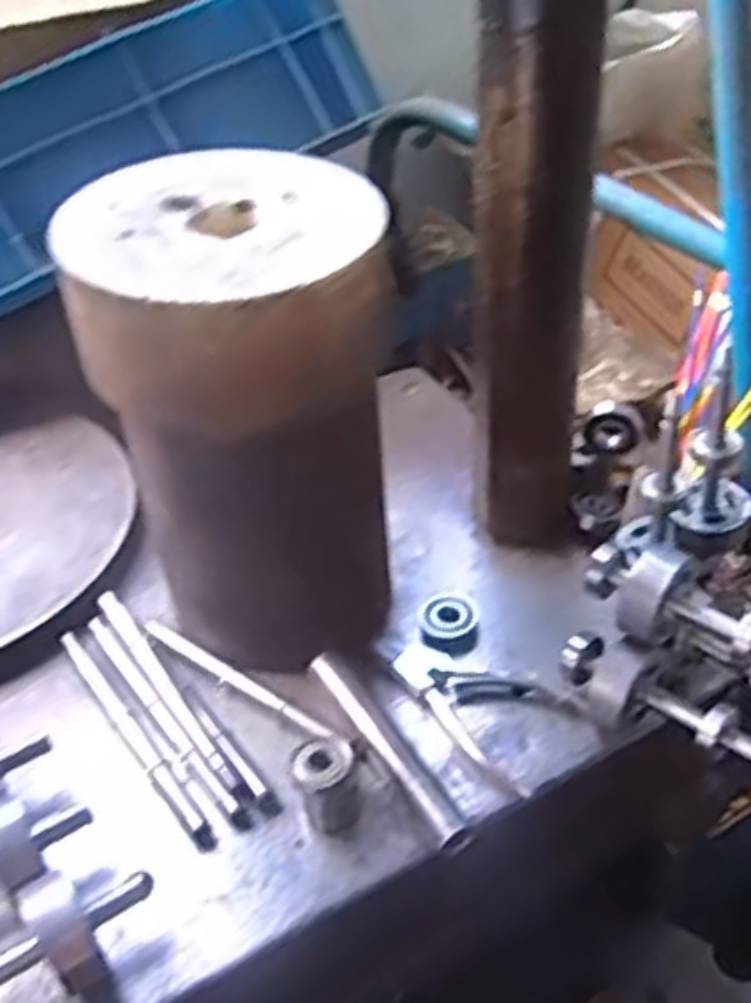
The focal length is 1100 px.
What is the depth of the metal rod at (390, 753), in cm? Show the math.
Edges: (320, 655), (463, 846)
True size ≈ 12.6 cm
Size in the image = √((463 − 320)² + (846 − 655)²) = 239 px
Depth = focal length × true size ÷ size in the image = 1100 × 12.6 ÷ 239 = 58.0 cm
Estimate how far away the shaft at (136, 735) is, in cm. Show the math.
Edges: (68, 634), (215, 843)
True size ≈ 13.6 cm
Size in the image = √((215 − 68)² + (843 − 634)²) = 256 px
Depth = focal length × true size ÷ size in the image = 1100 × 13.6 ÷ 256 = 58.4 cm
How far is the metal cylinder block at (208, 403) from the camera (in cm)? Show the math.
Edges: (236, 150), (236, 665)
True size ≈ 27.2 cm
Size in the image = 665 − 150 = 515 px
Depth = focal length × true size ÷ size in the image = 1100 × 27.2 ÷ 515 = 58.1 cm
